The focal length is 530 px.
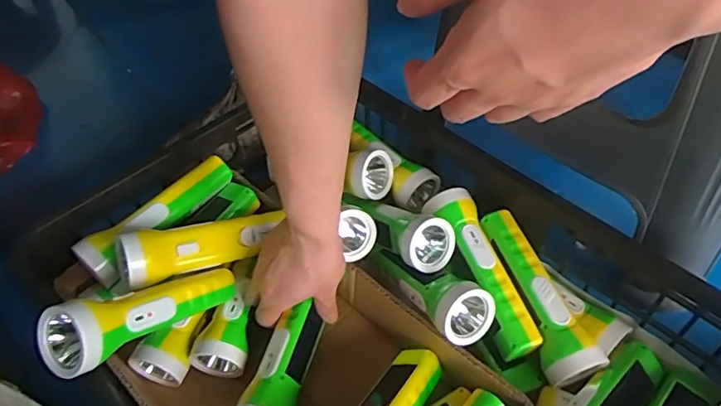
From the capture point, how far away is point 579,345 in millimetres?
442

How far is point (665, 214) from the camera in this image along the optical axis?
1.568 feet

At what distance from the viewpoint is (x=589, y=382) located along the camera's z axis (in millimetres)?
450

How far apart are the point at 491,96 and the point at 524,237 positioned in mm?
285

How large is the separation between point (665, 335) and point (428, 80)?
1.184 feet

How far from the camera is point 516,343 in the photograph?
0.46m

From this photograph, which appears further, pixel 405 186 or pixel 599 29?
pixel 405 186

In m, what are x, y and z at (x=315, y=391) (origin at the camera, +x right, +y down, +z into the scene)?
(-0.045, 0.189, 0.528)

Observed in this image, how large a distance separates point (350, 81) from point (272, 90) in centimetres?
5.2

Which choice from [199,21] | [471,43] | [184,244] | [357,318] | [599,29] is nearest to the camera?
[599,29]

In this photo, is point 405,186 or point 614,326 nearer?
point 614,326

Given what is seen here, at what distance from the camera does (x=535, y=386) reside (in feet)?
1.55

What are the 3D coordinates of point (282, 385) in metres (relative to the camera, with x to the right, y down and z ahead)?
(-0.069, 0.161, 0.464)

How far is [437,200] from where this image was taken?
0.53 metres

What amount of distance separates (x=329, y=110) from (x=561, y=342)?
0.934 feet

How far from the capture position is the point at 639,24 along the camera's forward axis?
0.602 ft

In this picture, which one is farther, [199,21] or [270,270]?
[199,21]

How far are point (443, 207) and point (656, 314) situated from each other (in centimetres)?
20.7

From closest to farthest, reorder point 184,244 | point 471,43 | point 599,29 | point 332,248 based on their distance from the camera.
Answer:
point 599,29 → point 471,43 → point 332,248 → point 184,244

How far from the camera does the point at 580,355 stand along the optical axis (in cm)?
44.0

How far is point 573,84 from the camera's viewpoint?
223 millimetres

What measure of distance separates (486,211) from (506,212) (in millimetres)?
20

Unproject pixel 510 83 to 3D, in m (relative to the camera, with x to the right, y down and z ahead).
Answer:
(0.066, -0.053, 0.232)
